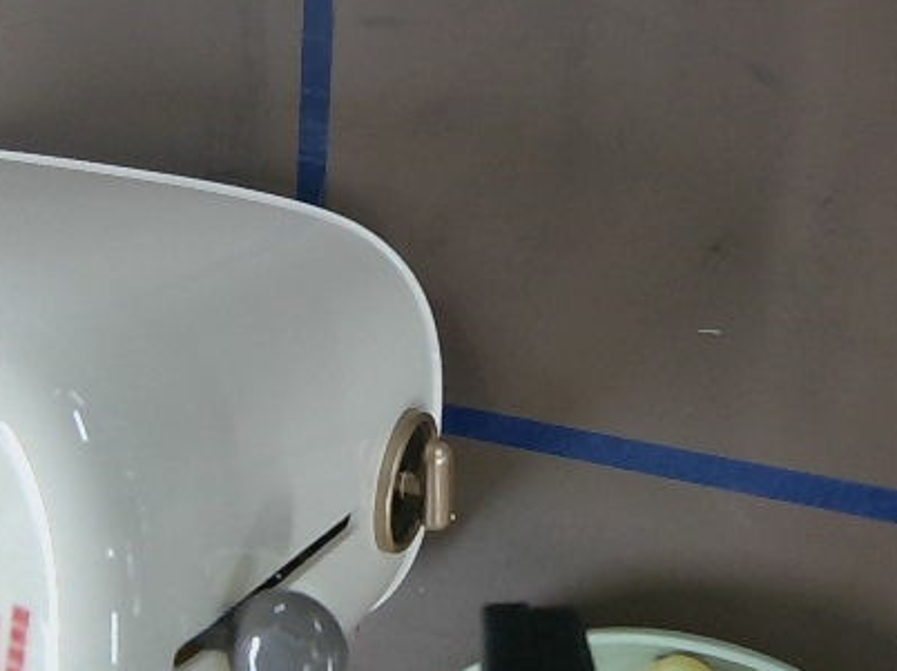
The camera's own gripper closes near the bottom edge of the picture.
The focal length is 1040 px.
Prompt: how much do we shift the wrist sideways to center the fingers on the white rounded two-slot plastic toaster
Response: 6.7 centimetres left

Prompt: What is the remaining forward travel for the fingers to reach the white rounded two-slot plastic toaster?
Response: 2.7 centimetres

Prompt: Gripper-frame vertical error to the white rounded two-slot plastic toaster?
Response: 3.7 centimetres up

